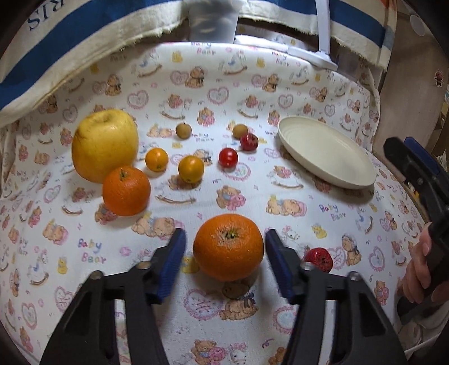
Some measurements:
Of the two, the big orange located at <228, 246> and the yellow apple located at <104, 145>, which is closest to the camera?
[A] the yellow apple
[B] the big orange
[B] the big orange
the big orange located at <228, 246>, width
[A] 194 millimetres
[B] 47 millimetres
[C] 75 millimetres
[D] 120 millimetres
[B] 47 millimetres
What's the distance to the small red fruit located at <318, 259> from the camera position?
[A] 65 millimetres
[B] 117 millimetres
[B] 117 millimetres
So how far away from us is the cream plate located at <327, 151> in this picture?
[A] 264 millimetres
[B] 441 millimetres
[A] 264 millimetres
